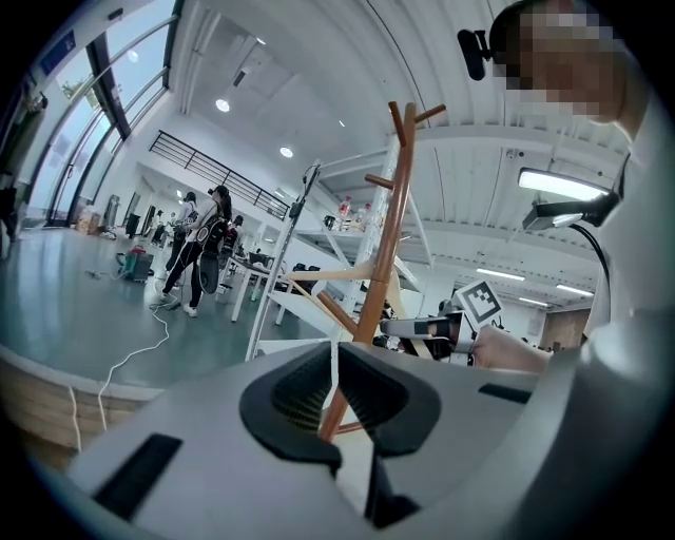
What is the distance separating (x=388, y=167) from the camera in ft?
2.099

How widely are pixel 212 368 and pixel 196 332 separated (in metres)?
0.550

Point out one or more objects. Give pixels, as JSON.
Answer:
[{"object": "rack", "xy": [385, 232]}]

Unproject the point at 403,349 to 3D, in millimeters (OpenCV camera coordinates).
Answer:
(114, 140, 244)

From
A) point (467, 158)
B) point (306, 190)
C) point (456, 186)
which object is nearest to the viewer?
point (306, 190)

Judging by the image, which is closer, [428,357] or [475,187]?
[428,357]

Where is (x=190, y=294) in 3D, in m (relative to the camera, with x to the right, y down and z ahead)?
(-2.194, 0.402, 1.881)

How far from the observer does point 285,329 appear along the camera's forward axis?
2.307m

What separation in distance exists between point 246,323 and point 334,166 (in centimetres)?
210.7

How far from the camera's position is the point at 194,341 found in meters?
1.094

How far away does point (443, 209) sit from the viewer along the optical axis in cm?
244.9

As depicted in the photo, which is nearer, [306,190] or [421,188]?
[306,190]

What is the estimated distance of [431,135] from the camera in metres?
1.112

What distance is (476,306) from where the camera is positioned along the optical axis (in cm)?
18.3

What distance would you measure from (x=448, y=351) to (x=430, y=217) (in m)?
3.404

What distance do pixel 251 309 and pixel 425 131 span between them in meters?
3.357

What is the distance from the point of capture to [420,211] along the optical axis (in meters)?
2.821

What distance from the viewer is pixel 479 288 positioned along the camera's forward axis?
0.192 m
